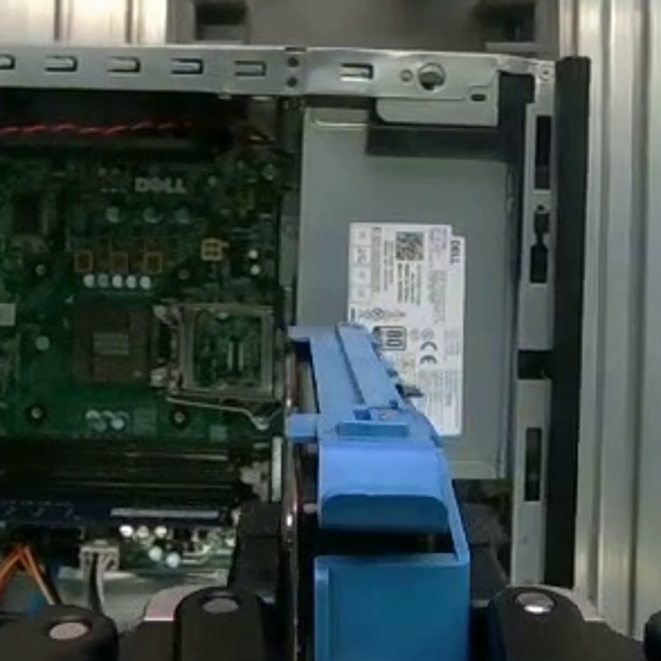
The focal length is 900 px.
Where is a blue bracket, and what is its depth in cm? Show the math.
Location: (390, 612)
Opposite edges: (320, 535), (461, 522)
Size in the image = sqrt((461 - 320)^2 + (535 - 522)^2) = 142 px
Real size ≈ 2.1 cm
Distance from the camera = focal length * real size / size in the image = 900 * 2.1 / 142 = 13.3 cm
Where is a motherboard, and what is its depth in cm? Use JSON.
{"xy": [50, 347], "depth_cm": 46.7}
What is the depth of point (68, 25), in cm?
48.7
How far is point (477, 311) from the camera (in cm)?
32.9
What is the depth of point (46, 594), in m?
0.42
